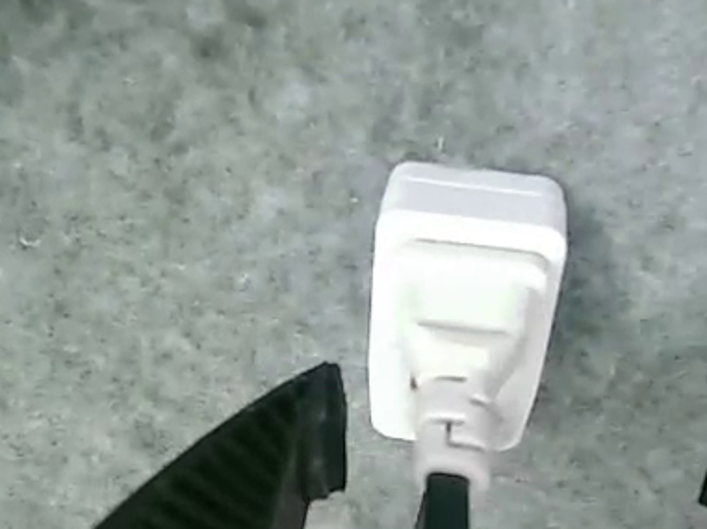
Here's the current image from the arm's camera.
### Suppose the arm on whichever side of the frame is closer handles the white plug. Is that the left-side arm?
no

### If the robot kept only the right half of the image, would the white plug still be visible?
yes

